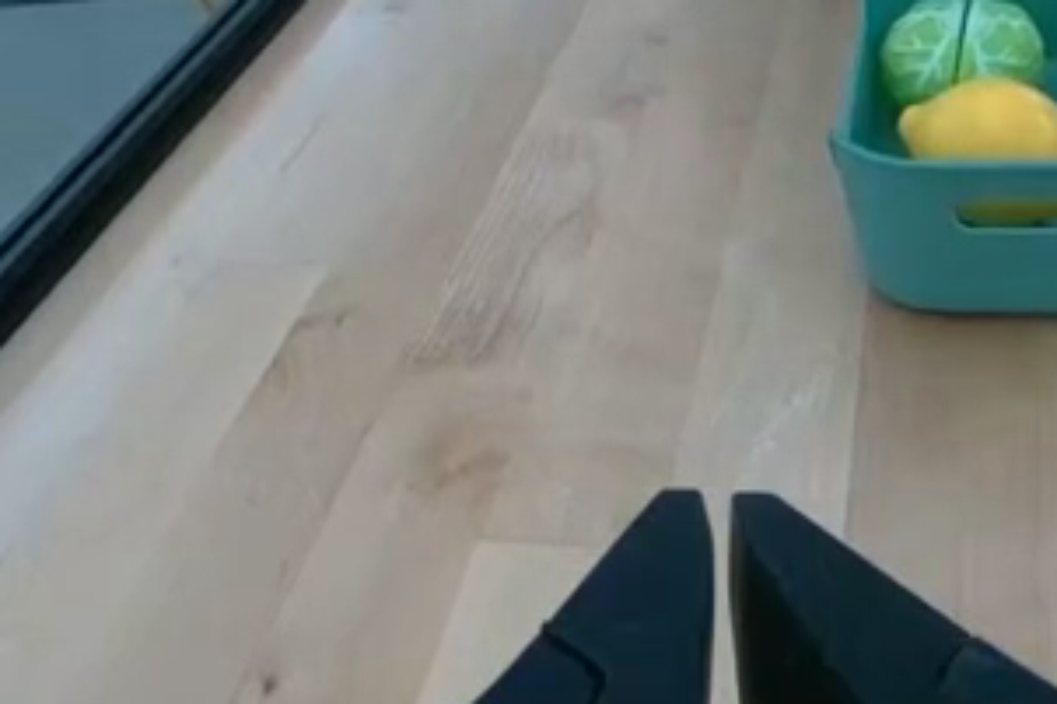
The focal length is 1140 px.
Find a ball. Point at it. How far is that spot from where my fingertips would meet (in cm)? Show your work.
Where the fingertips would meet: pixel (726, 551), depth ≈ 11.0 cm
Ball: pixel (957, 47), depth ≈ 36.9 cm
Forward = object depth − fingertip depth = 36.9 − 11.0 = 25.9 cm
Right of the fingertips ≈ 9.9 cm
Down from the fingertips ≈ -11.9 cm
Total distance = √(forward² + right² + down²) = √(25.9² + 9.9² + (-11.9)²) = 30.2 cm
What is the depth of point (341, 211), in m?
0.434
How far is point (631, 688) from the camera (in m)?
0.067
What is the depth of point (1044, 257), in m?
0.303
